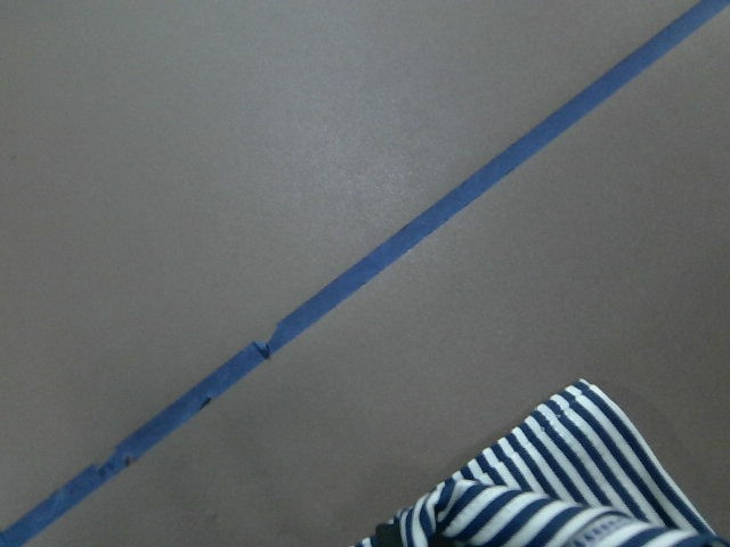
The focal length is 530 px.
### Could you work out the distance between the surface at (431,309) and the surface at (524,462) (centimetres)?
The distance is about 6.3 cm.

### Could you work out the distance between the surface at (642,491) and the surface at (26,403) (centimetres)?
The distance is about 24.0 cm.

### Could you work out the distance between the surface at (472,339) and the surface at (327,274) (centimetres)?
The distance is about 6.6 cm.

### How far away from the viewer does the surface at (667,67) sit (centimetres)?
Estimated at 23.0 cm.

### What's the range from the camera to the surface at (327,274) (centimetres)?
I'd estimate 22.1 cm.

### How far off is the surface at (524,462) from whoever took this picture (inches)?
About 6.9 in.

